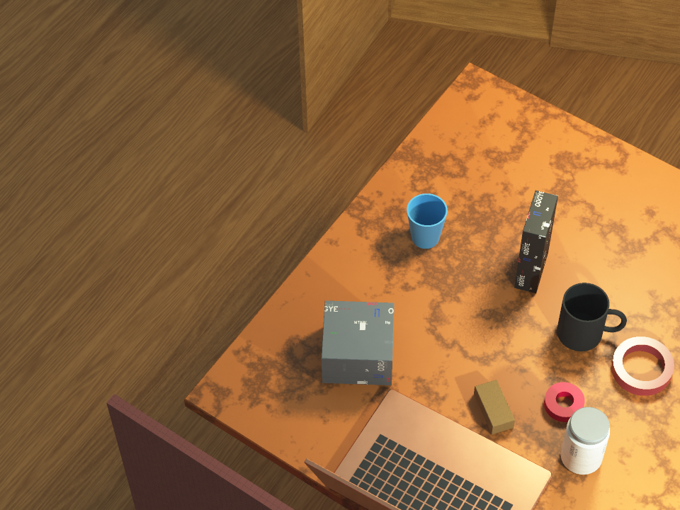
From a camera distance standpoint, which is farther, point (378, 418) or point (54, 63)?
point (54, 63)

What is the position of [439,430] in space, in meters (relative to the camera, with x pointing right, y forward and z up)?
(0.175, 2.820, -0.308)

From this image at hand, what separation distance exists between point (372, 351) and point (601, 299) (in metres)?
0.43

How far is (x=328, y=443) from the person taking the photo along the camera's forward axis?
9.255 ft

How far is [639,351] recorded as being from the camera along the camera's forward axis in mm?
2918

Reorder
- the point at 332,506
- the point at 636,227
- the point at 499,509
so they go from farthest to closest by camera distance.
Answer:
the point at 332,506
the point at 636,227
the point at 499,509

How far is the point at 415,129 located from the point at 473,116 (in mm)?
122

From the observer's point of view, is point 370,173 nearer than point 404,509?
No

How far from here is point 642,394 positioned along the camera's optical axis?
286.3cm

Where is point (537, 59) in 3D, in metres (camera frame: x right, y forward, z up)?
(0.526, 4.268, 0.518)

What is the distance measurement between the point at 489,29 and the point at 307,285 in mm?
1535

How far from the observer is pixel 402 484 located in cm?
276.2

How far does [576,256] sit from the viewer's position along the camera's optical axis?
3.04 meters

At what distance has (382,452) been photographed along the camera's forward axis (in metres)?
2.79

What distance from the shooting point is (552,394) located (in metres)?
2.85

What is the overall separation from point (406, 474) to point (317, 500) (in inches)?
32.56

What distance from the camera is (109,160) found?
13.439 feet
